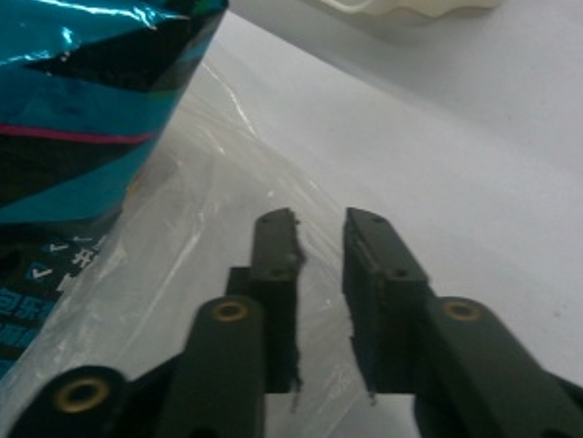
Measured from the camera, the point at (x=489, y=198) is 0.136 m away.
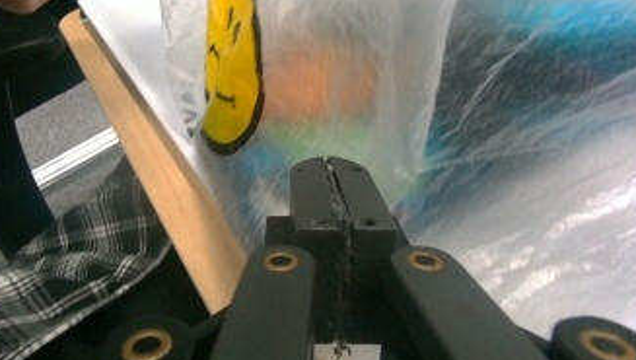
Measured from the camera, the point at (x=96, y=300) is 0.277 m away.
